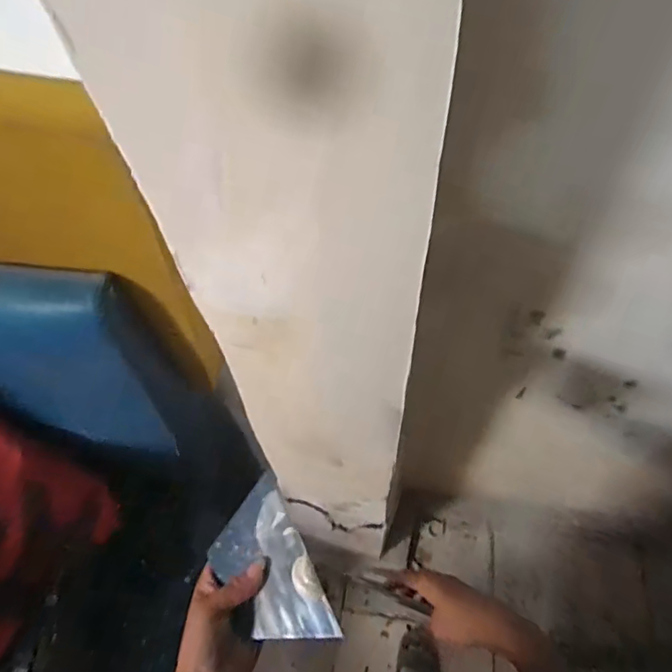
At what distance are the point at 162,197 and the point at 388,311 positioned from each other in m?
0.188

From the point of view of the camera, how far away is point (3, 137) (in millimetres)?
559

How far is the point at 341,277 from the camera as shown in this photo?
0.402 metres

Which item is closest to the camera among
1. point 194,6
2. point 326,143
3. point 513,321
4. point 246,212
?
point 194,6

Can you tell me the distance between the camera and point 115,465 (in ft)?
2.779

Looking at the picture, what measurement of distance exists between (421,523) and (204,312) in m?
1.195

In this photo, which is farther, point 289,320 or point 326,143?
point 289,320

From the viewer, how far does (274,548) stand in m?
0.453

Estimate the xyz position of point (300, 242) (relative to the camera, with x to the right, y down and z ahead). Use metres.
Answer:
(-0.026, -0.067, 0.372)

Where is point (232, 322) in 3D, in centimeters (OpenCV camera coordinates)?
(-9.6, -1.3, 47.9)

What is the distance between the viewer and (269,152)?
1.004 ft

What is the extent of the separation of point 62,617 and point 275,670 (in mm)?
806

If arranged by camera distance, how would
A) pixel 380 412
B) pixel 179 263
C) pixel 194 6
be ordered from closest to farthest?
pixel 194 6, pixel 179 263, pixel 380 412

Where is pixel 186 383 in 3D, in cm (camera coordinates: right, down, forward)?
(-24.0, 7.6, 83.5)

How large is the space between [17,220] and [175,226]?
0.378 m

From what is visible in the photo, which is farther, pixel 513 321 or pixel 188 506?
pixel 188 506

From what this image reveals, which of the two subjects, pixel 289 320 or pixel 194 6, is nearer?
pixel 194 6

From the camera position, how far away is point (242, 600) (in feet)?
1.449

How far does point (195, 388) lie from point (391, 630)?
922mm

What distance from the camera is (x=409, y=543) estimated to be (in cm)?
146.3

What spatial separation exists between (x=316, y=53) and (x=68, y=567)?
2.824 ft

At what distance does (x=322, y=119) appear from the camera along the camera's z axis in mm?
277

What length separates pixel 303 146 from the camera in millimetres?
294
